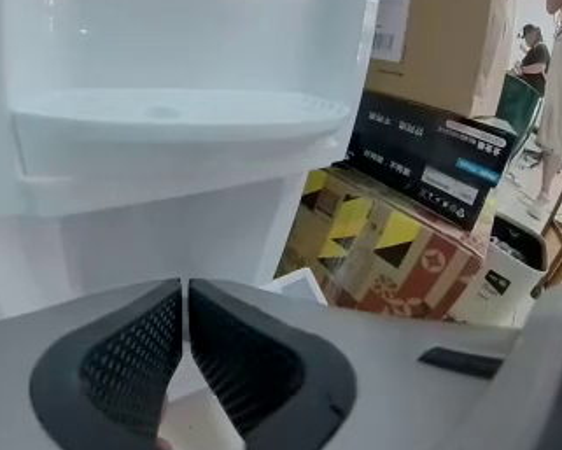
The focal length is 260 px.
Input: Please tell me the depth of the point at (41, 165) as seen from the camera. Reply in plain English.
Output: The camera sees the point at (41, 165) at a depth of 82 mm.
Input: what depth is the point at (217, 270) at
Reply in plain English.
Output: The distance from the camera to the point at (217, 270) is 312 mm.
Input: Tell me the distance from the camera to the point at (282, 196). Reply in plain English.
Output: The point at (282, 196) has a depth from the camera of 302 mm.
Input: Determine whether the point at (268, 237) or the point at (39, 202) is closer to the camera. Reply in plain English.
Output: Comparing the point at (268, 237) with the point at (39, 202), the nearer to the camera is the point at (39, 202).
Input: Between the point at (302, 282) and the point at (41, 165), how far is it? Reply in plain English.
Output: The real-world distance between the point at (41, 165) and the point at (302, 282) is approximately 217 mm.
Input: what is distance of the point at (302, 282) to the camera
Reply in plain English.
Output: The point at (302, 282) sits 248 mm from the camera.
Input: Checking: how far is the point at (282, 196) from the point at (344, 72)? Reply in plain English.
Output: The vector from the point at (282, 196) to the point at (344, 72) has a length of 145 mm.
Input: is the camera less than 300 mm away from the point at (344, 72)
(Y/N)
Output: Y.
